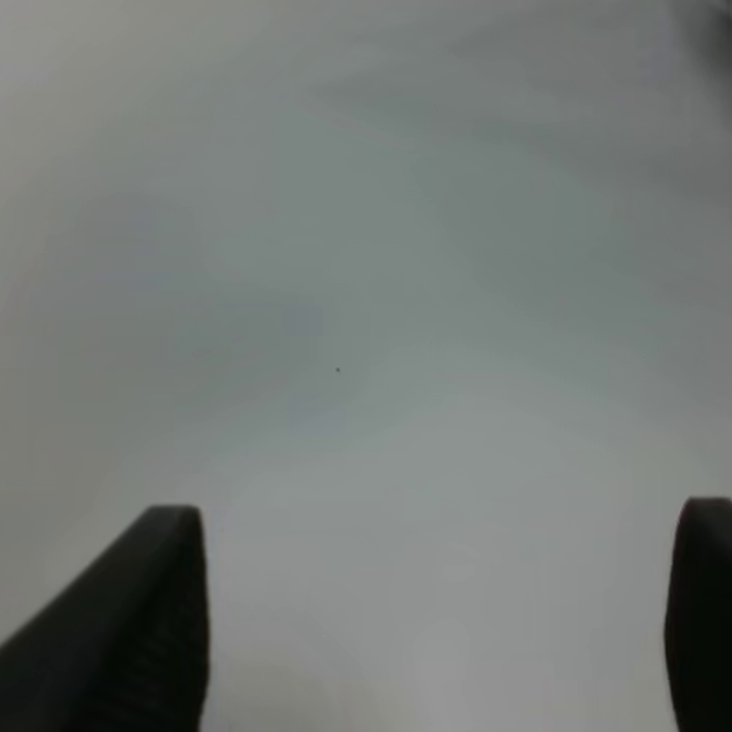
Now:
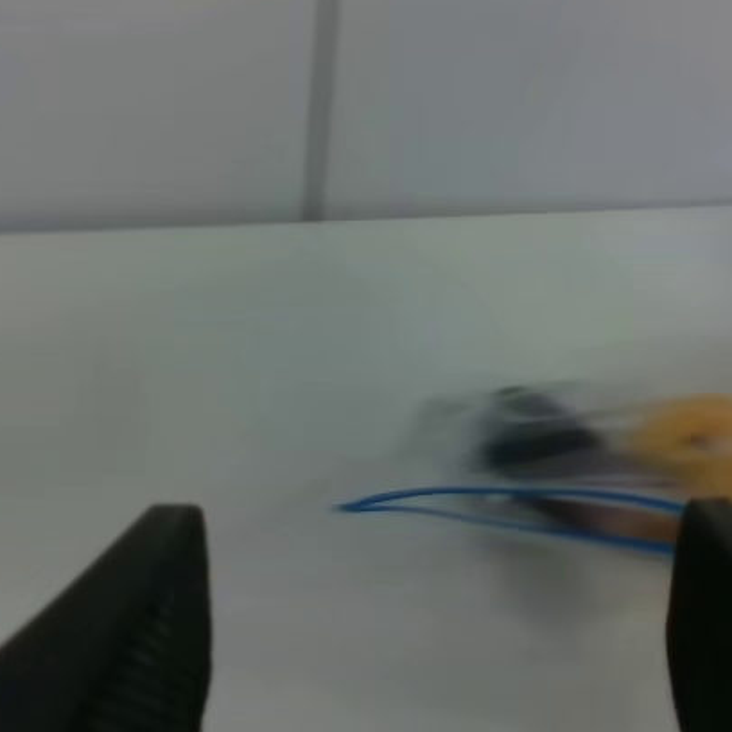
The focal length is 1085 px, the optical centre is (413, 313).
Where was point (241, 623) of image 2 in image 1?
[418, 87]
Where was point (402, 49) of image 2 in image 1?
out of view
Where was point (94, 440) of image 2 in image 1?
out of view
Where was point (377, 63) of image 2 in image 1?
out of view
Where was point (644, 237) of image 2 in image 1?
out of view
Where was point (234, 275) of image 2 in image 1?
out of view
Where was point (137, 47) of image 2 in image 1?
out of view
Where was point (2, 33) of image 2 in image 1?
out of view
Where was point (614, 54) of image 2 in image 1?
out of view
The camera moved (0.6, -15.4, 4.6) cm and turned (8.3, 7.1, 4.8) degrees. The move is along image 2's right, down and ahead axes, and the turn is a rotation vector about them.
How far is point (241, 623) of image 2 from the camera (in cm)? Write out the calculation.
In image 1: (418, 87)
Lens distortion: small
Corrected for the turn = (418, 87) rotated by (-8.3, -7.1, -4.8) degrees = (272, 252)
Parallax in y = 252 − 623 = -371 px
Pixels from centre = 252 − 313 = -61 px
Depth = (focal length × move down − pixels from centre × move ahead) ÷ parallax = (1085 × (-15.4) − (-61) × 4.6) ÷ (-371) = (-16709 − (-280.6)) ÷ (-371) = -16428.4 ÷ (-371) = 44.3 cm
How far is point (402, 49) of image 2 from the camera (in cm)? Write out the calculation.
In image 1: out of view, so can't triangulate
Depth by eye ≈ 56.2 cm
